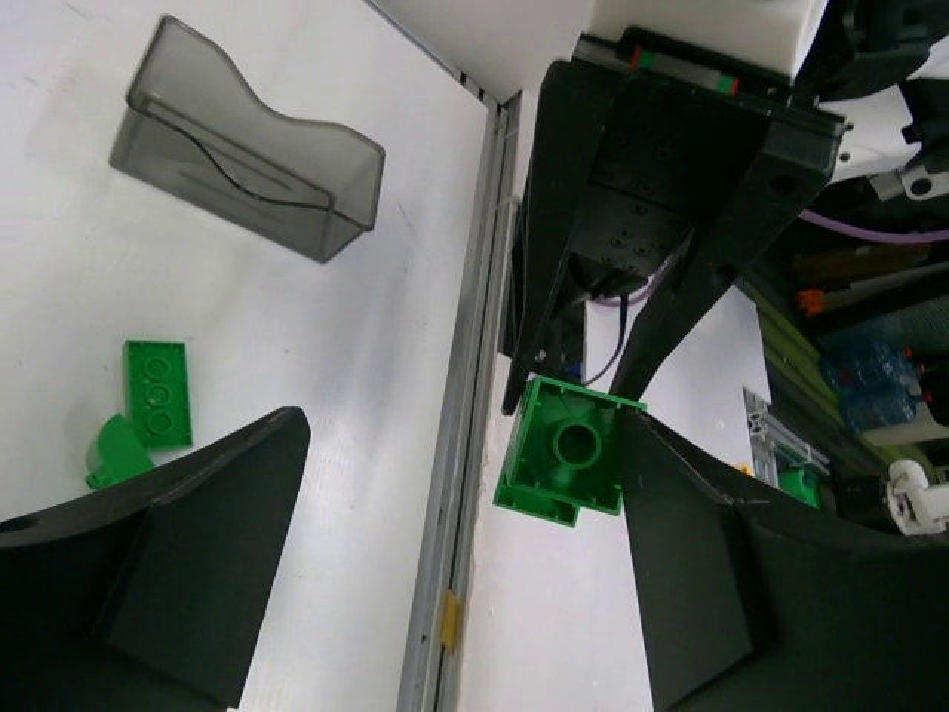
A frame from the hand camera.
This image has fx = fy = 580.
Which of the green brick at pixel x=565, y=453 or the green lego at pixel x=156, y=367 could a straight wire from the camera reach using the shorter length? the green brick
If a cord tied at the lens exactly reached the green lego at pixel x=156, y=367, would it be too short for the green brick at pixel x=565, y=453? no
Suppose you trimmed away the left half of the picture. Would most of the green lego at pixel x=156, y=367 remain? no
If I drag the green brick at pixel x=565, y=453 straight toward the green lego at pixel x=156, y=367, which way does it move in the image, left or right? left
